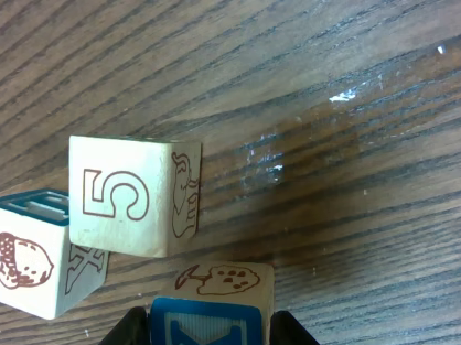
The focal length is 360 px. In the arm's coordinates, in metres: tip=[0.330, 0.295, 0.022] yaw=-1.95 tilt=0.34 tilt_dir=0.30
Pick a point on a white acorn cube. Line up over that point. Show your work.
White acorn cube: at (40, 273)
Where the gripper would land: (218, 328)
Error right in the image ~ -0.055 m
Error up in the image ~ 0.010 m
Image right, in the arm's axes = (cos(yaw), sin(yaw)) = (cos(-1.95), sin(-1.95)) = (-0.370, -0.929)
Image up, in the arm's axes = (-sin(yaw), cos(yaw)) = (0.929, -0.370)
Move = error right * image right + error up * image up = -0.055 * (-0.370, -0.929) + 0.010 * (0.929, -0.370) = (0.030, 0.047) m
Target = tip + move = (0.330, 0.295) + (0.030, 0.047) = (0.360, 0.342) m
Length of the move = sqrt(0.030**2 + 0.047**2) = 0.056 m
Lined up before the move (within 0.02 m)? 0.056 >= 0.02, so no
